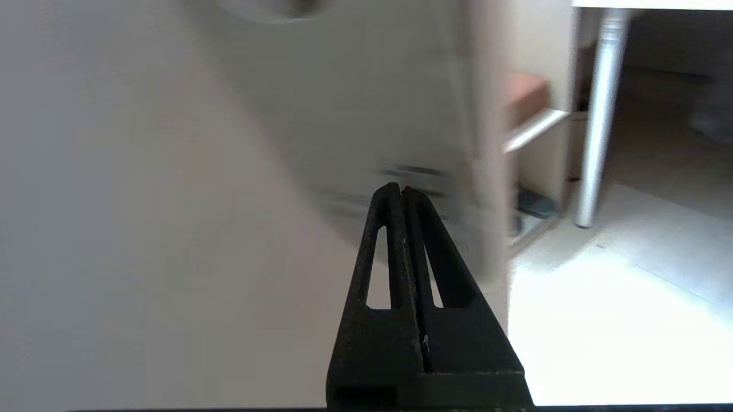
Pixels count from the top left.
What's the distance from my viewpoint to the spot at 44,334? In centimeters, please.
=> approx. 18.5 centimeters
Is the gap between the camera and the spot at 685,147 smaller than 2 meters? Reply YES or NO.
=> YES
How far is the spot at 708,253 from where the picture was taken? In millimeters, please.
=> approx. 1063 millimeters
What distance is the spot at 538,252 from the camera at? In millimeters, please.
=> approx. 1214 millimeters
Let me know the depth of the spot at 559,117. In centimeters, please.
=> approx. 102.1 centimeters
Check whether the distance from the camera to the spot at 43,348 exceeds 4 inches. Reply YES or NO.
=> YES
